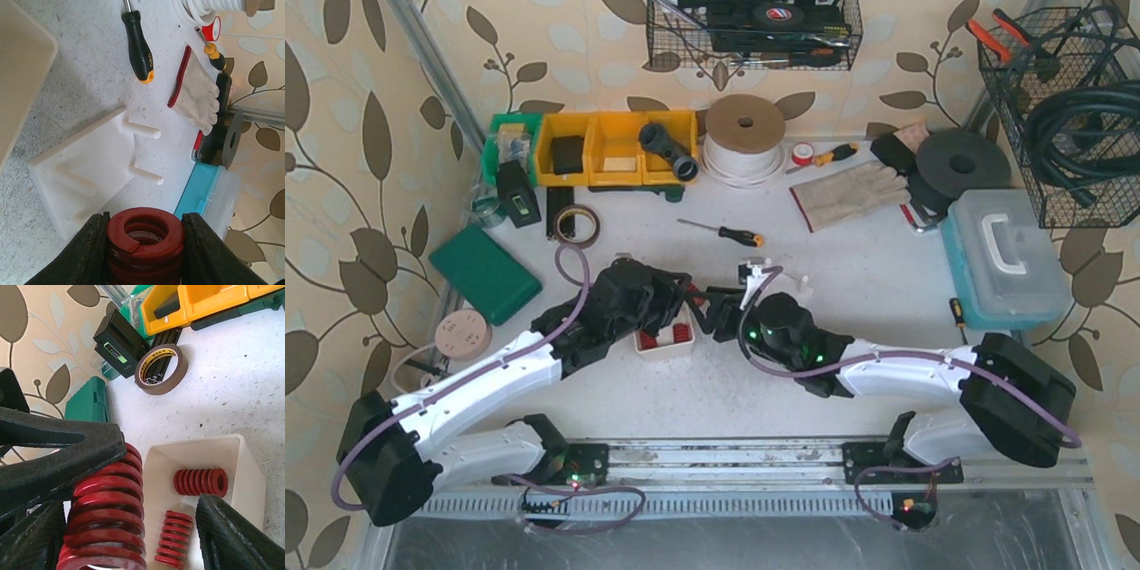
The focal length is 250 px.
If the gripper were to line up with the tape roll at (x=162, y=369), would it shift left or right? Right, judging by the image.
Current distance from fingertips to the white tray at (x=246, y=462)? approx 0.152 metres
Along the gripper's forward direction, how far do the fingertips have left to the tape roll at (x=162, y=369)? Something like 0.412 metres.
